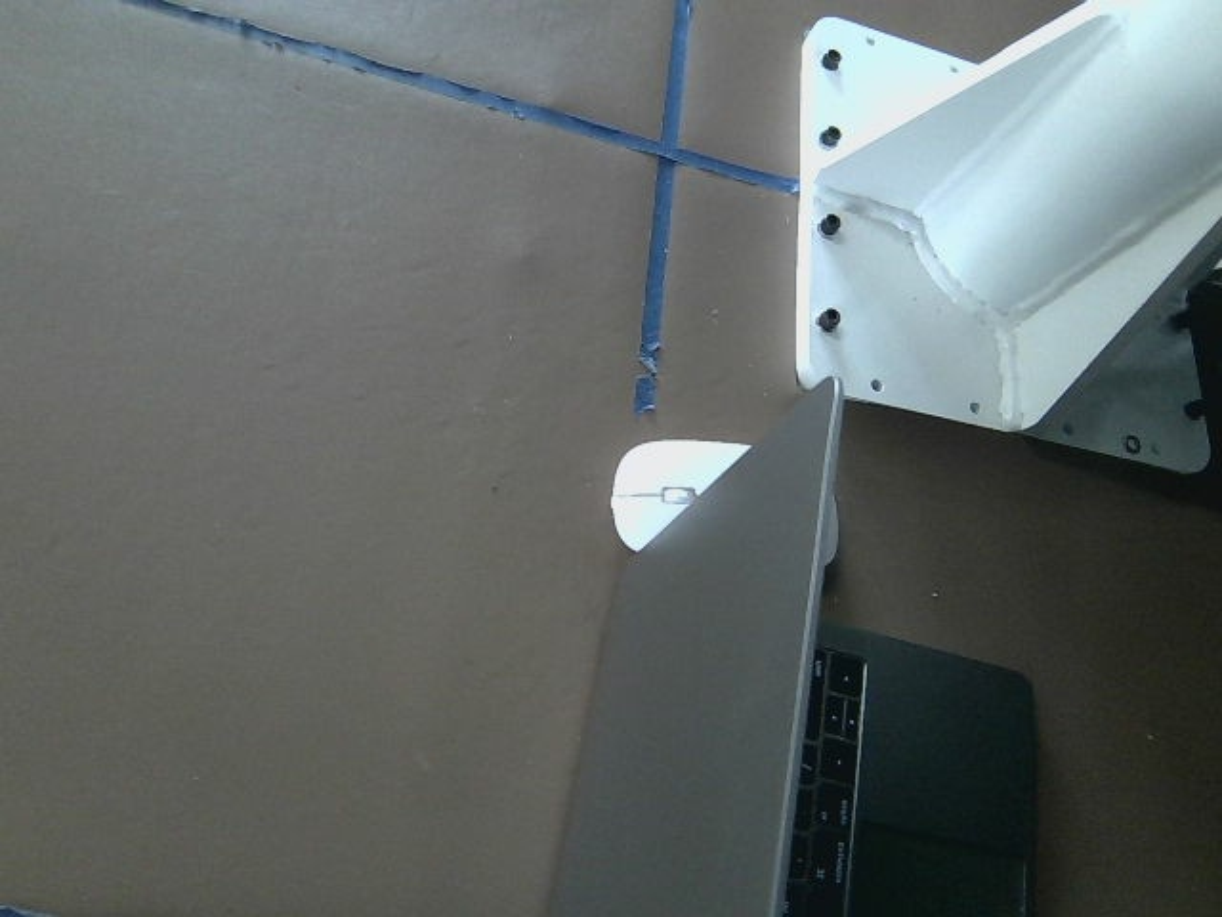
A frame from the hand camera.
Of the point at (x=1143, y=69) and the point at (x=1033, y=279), the point at (x=1143, y=69) is higher.
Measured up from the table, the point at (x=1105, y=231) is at 9.1 cm.
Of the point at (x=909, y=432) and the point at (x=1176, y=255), the point at (x=909, y=432) is lower.
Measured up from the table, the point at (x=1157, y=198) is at 11.9 cm.
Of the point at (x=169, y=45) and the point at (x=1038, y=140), the point at (x=1038, y=140) is higher.
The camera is 37.7 cm above the table.
